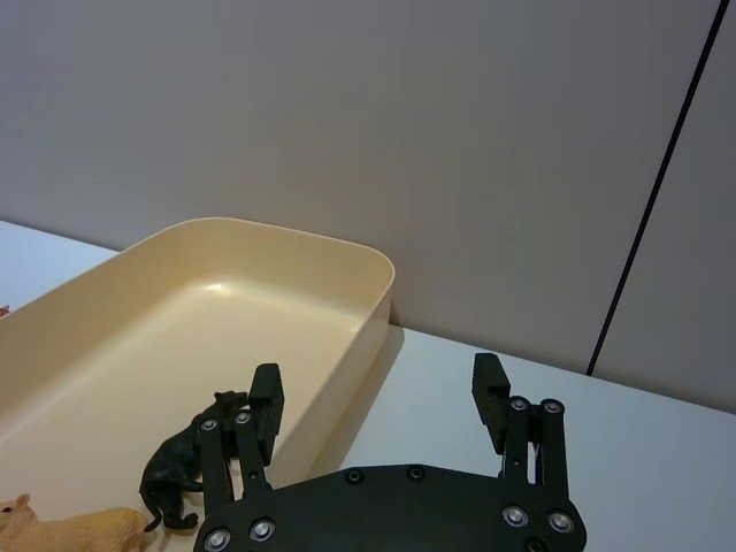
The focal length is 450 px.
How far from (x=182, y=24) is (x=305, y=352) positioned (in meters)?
0.311

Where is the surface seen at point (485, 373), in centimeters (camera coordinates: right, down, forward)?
(4.3, 3.6, 16.8)

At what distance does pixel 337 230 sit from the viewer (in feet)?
1.448

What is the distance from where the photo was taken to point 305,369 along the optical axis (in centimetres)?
40.6

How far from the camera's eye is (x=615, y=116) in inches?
12.33

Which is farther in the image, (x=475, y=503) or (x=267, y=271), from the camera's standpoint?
(x=267, y=271)

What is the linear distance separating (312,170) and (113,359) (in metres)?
0.251

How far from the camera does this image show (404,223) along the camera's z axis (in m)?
0.412

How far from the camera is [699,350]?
1.217 ft

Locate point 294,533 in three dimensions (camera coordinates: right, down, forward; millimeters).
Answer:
(-17, 57, 100)

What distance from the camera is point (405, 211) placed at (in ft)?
1.331

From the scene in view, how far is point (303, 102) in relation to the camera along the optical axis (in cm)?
38.8

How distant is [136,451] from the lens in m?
0.334

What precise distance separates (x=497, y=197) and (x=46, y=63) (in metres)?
0.478

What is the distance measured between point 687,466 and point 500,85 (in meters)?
0.315

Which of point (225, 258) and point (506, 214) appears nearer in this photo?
point (506, 214)

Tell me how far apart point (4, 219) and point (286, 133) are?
492mm

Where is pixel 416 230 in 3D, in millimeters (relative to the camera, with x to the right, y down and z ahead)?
(42, -41, 411)

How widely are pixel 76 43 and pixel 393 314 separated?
1.358 ft

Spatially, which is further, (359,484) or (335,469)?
(335,469)

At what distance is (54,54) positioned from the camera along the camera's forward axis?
45.7cm

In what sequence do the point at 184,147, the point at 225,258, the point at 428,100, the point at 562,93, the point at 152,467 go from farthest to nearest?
the point at 225,258 → the point at 184,147 → the point at 428,100 → the point at 562,93 → the point at 152,467

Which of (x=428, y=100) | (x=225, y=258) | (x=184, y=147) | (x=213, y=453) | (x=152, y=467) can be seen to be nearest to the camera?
(x=213, y=453)
